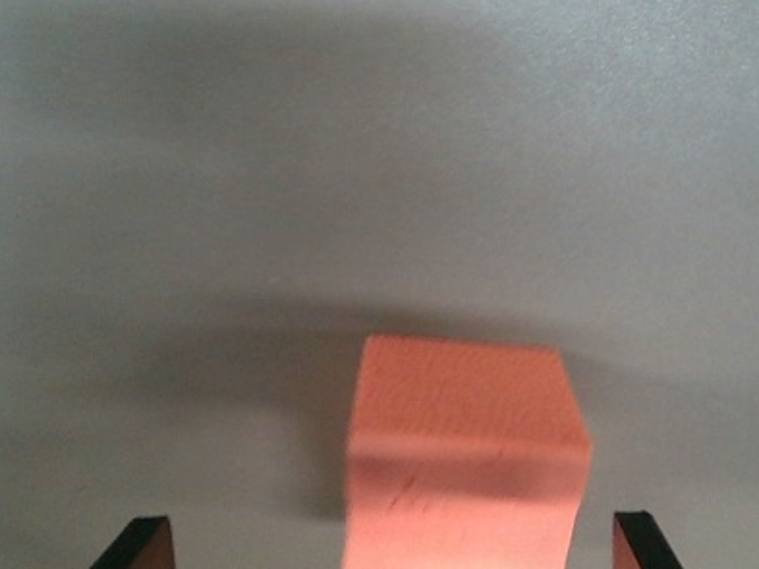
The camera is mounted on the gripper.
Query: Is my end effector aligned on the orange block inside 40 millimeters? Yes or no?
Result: yes
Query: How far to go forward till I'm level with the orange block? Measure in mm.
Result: 12
